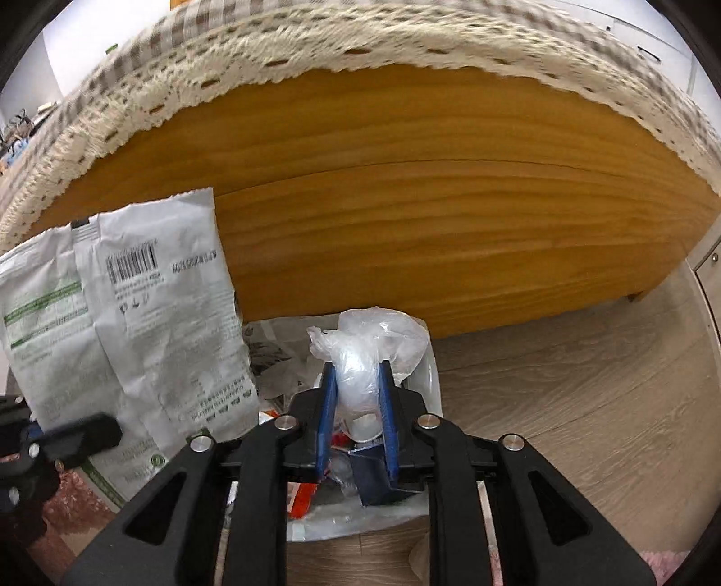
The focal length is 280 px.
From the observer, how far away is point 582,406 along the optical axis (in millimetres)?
343

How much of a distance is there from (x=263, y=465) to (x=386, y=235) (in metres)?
0.152

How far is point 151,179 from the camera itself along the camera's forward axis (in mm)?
109

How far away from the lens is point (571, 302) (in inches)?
12.87

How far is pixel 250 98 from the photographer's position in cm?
8.9

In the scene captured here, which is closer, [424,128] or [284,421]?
[284,421]

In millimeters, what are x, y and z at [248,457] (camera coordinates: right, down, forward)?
(-29, 42, 60)

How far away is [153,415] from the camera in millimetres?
93

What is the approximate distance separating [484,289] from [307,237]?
18.2 centimetres

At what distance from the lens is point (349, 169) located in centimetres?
13.0

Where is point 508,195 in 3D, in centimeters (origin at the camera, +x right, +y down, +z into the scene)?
(9.6, -6.6, 15.1)

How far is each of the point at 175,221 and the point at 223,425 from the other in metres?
0.104

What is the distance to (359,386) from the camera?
0.107m

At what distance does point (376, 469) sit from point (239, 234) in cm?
22.2

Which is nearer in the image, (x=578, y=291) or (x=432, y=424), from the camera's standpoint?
(x=432, y=424)

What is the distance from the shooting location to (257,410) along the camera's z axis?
0.463ft

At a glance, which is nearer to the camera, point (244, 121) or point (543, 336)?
point (244, 121)
